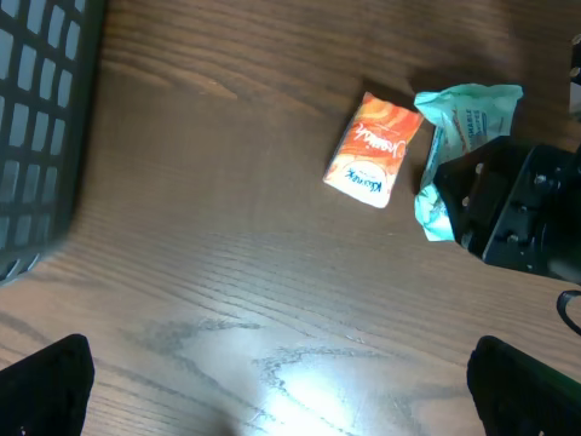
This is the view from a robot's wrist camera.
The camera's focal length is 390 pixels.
(1) Please report the distance between the lens and the spot at pixel (527,177). Measure in inches.
Solution: About 7.5 inches from the camera.
(2) Tell me if the spot at pixel (381,310) is nearer to the camera than 6 inches. Reply YES or NO.
Solution: NO
(3) The spot at pixel (223,291) from the spot at pixel (493,34), distance, in inches?
Solution: Approximately 11.8 inches.
(4) How far is it from the spot at pixel (381,310) over to the spot at pixel (124,182), in inches?
Solution: Looks like 9.6 inches.
(5) For this image, determine the depth of the spot at pixel (124,182). Measure in inches.
Solution: Somewhere near 13.2 inches.
(6) What is the distance between the camera and the spot at pixel (103,99), in inches?
Solution: About 13.2 inches from the camera.
